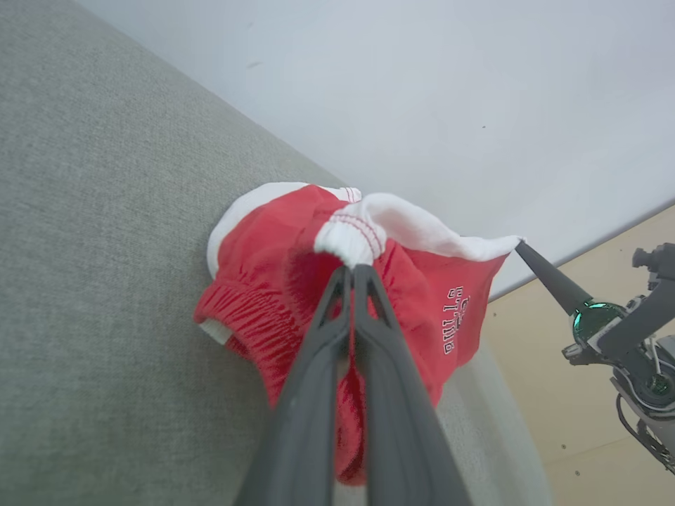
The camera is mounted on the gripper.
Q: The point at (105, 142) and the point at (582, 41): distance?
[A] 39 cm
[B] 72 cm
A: [B]
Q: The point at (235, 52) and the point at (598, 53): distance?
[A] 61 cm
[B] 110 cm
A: [A]
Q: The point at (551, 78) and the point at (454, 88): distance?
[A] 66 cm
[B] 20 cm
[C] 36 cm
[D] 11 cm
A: [B]
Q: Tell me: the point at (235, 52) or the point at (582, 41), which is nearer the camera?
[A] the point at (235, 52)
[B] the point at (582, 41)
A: [A]
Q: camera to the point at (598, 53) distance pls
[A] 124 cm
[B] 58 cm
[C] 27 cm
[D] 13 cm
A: [B]
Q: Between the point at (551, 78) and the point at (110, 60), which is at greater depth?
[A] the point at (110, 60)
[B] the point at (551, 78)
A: [B]
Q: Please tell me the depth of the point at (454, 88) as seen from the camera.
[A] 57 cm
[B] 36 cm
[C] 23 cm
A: [A]
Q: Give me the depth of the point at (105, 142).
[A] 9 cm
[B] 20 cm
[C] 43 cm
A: [B]
